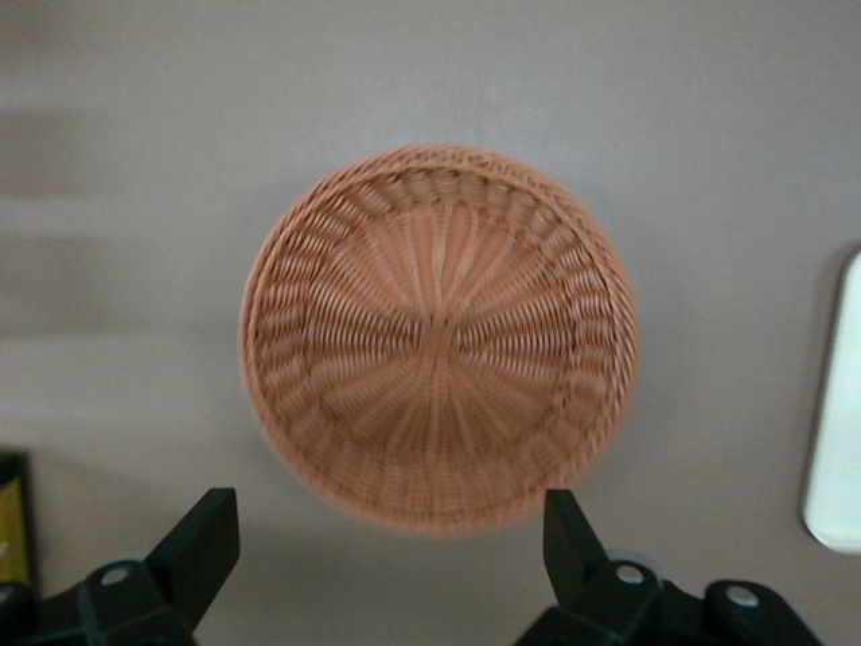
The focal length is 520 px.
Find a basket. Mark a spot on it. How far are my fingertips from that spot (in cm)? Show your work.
Where the fingertips would meet: pixel (395, 497), depth ≈ 16.3 cm
Basket: pixel (437, 323), depth ≈ 42.1 cm
Forward = object depth − fingertip depth = 42.1 − 16.3 = 25.8 cm
Right of the fingertips ≈ 1.5 cm
Down from the fingertips ≈ -5.7 cm
Distance = √(forward² + right² + down²) = √(25.8² + 1.5² + (-5.7)²) = 26.5 cm
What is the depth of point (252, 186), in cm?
42.2
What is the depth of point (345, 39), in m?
0.399
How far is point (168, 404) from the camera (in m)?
0.461
